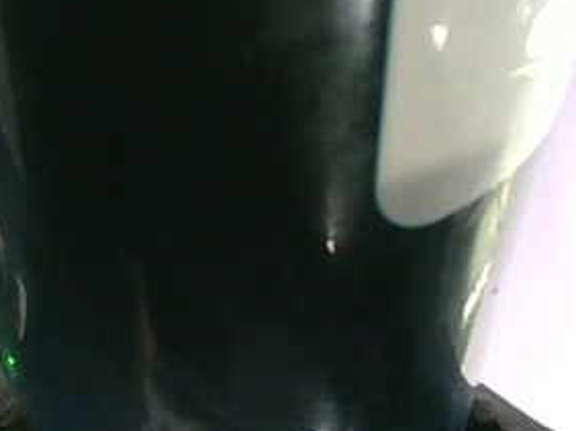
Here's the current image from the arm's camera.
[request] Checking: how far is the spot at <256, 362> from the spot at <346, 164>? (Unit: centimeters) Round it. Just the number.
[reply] 2
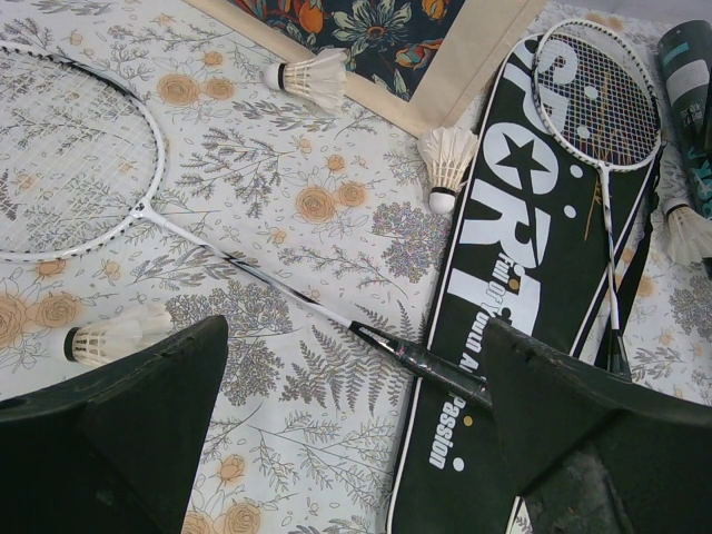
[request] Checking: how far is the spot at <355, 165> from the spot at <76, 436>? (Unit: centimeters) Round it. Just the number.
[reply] 42
